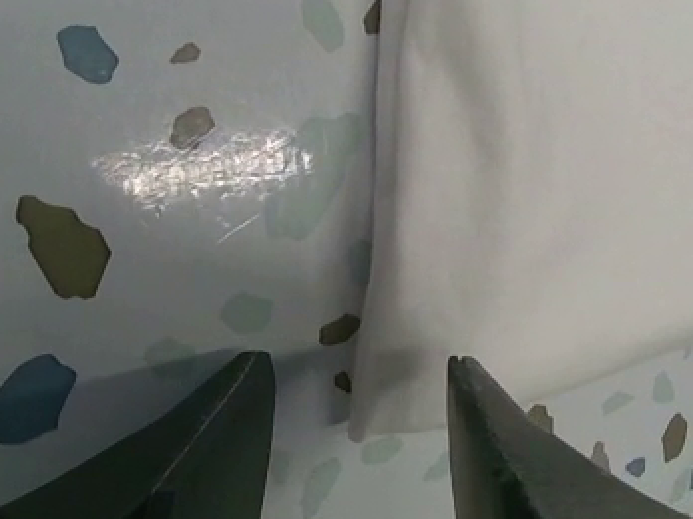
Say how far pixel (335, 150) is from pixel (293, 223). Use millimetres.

About 16 millimetres, straight-line.

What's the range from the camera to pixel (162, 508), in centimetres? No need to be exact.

Depth: 8 centimetres.

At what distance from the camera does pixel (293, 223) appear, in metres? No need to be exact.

The camera is 0.15 metres from pixel (293, 223).

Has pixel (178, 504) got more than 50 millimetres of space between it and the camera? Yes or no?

Yes.

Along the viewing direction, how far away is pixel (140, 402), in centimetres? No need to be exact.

It's roughly 14 centimetres from the lens.

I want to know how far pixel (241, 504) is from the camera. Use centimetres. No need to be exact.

Pixel (241, 504) sits about 12 centimetres away.

